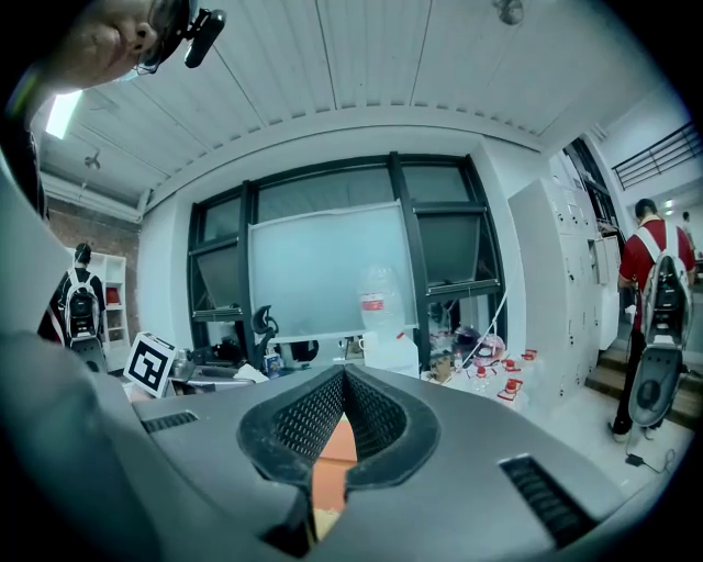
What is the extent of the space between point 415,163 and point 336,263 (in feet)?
4.63

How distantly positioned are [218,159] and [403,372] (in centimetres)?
246.8

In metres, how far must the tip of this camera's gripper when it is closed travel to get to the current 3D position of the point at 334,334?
1.44

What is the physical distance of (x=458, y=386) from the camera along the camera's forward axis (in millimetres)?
996

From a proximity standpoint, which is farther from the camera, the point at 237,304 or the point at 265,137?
the point at 237,304

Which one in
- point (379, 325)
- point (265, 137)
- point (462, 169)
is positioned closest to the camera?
point (379, 325)

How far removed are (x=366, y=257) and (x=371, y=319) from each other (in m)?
0.71

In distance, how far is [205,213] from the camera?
5.561ft

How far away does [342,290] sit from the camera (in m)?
1.48

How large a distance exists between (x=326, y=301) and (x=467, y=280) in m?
1.50

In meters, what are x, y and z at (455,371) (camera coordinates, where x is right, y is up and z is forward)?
(0.837, -0.712, 1.107)

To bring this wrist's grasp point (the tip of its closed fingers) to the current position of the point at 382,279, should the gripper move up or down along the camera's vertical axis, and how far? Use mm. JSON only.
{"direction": "up", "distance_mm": 71}

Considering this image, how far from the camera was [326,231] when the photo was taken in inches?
58.98

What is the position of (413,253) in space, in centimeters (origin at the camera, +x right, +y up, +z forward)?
(53.9, 25.3, 135.8)

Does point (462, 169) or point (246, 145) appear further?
point (462, 169)

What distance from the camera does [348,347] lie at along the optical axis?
1596mm

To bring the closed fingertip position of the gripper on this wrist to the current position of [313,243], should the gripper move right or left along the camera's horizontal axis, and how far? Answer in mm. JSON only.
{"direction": "left", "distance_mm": 335}

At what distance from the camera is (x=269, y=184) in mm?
1611

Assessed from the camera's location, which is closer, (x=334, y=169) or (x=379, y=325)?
(x=379, y=325)

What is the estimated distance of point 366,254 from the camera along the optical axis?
1479 millimetres

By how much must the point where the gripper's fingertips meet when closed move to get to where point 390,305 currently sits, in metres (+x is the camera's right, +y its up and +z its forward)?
(0.228, -0.075, 0.790)

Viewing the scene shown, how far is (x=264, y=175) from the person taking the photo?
1.49m

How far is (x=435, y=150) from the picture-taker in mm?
1358

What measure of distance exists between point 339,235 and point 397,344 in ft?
3.45

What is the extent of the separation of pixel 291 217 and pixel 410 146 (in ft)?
4.54

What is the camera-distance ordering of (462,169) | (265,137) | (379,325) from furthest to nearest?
(462,169), (265,137), (379,325)

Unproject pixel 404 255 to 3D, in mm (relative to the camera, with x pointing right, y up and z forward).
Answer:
(496, 250, 1465)
